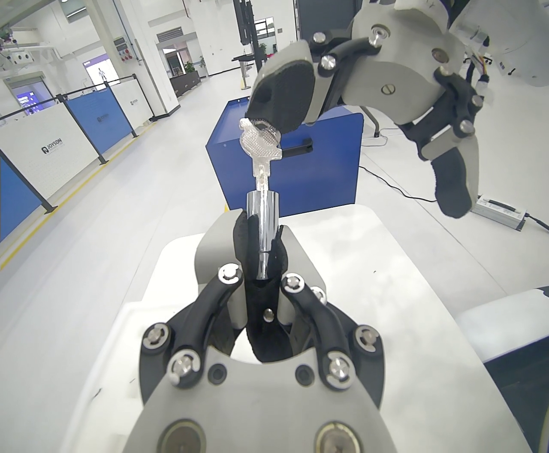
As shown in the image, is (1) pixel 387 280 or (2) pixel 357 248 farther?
(2) pixel 357 248

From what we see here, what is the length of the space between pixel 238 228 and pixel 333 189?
56.4 cm

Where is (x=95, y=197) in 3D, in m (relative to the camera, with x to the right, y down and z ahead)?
(-2.156, -0.427, 2.559)

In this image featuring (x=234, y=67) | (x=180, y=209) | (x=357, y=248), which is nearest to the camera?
(x=357, y=248)

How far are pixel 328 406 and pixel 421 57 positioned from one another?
6.81 inches

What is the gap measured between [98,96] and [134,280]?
4.220m

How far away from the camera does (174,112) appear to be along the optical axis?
18.452 feet

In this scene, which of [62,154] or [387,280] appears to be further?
[62,154]

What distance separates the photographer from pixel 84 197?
2.614 m

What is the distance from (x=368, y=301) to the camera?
1.200 ft

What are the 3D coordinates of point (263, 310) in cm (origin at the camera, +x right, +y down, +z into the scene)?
(0.1, 4.3, 11.0)

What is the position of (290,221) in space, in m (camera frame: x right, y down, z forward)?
(0.077, -0.024, 0.574)

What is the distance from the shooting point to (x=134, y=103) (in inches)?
181.75

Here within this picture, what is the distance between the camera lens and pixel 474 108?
0.105 metres

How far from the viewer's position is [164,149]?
3408 millimetres

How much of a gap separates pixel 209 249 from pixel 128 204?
8.436ft

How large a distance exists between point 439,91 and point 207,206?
1850 mm

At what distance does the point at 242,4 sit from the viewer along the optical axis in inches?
64.75

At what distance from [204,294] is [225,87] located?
712.9 cm

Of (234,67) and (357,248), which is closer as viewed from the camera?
(357,248)

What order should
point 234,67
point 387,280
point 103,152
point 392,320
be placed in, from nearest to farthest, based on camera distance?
point 392,320
point 387,280
point 103,152
point 234,67

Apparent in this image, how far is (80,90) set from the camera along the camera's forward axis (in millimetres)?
3330

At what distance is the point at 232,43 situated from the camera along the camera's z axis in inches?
233.51
